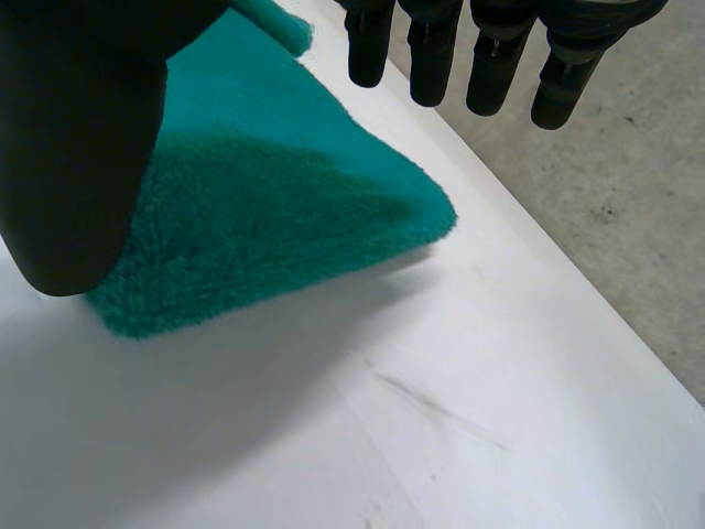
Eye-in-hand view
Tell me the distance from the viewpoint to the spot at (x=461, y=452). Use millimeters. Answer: 179 mm
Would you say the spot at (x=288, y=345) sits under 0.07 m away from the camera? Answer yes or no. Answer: No
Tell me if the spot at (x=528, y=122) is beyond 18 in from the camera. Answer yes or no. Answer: Yes
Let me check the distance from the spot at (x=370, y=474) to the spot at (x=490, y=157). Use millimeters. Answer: 593 mm
